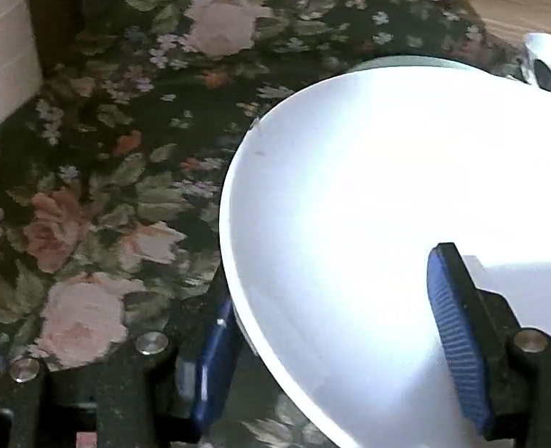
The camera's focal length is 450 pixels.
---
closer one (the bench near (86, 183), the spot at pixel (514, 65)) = the bench near (86, 183)
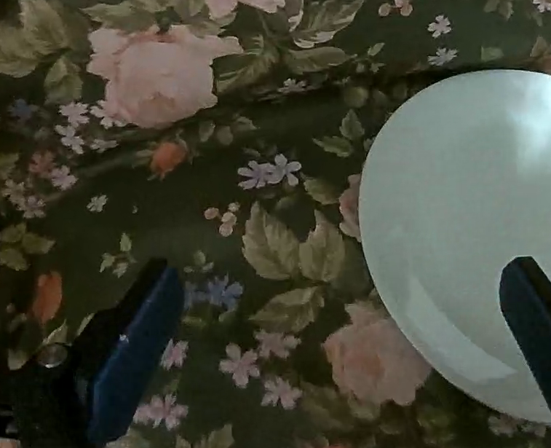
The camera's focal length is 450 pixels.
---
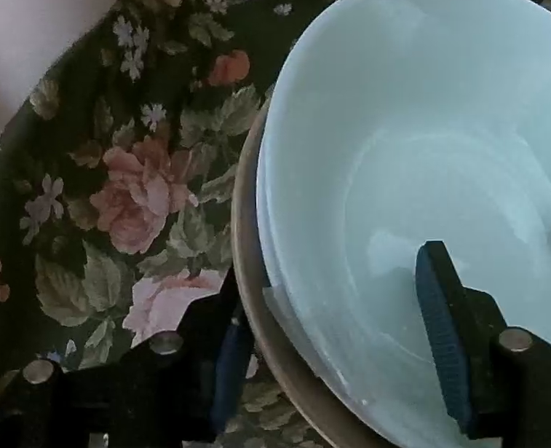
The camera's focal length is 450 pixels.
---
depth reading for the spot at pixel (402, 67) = 13 cm
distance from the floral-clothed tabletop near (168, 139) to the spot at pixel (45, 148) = 7 cm
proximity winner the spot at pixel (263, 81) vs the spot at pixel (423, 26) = the spot at pixel (423, 26)
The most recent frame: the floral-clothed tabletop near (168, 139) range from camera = 20 cm
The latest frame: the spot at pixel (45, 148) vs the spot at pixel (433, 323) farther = the spot at pixel (45, 148)
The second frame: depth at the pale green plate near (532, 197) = 19 cm
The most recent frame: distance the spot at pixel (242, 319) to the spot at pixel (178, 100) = 14 cm
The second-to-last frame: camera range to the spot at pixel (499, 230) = 18 cm
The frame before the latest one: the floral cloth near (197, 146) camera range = 21 cm
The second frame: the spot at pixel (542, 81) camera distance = 21 cm
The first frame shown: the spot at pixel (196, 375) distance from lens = 8 cm
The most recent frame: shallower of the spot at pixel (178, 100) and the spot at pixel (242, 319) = the spot at pixel (242, 319)
